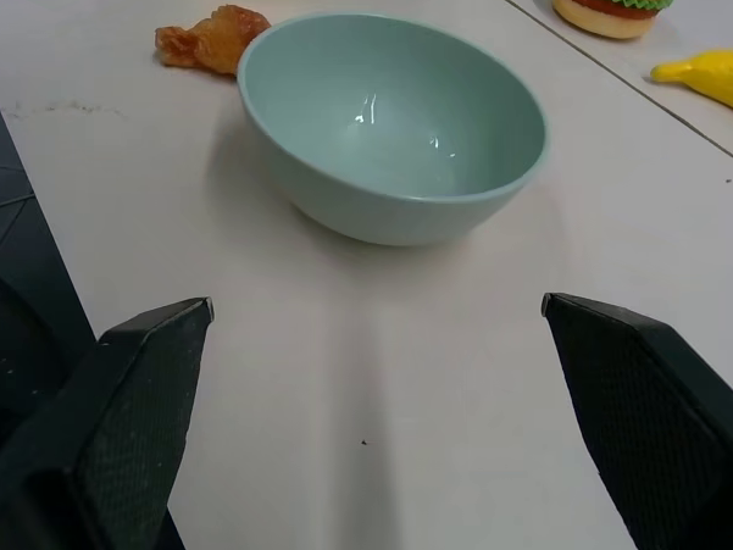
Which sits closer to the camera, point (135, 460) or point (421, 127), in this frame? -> point (135, 460)
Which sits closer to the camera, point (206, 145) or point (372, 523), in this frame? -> point (372, 523)
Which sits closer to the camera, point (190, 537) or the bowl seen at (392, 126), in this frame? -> point (190, 537)
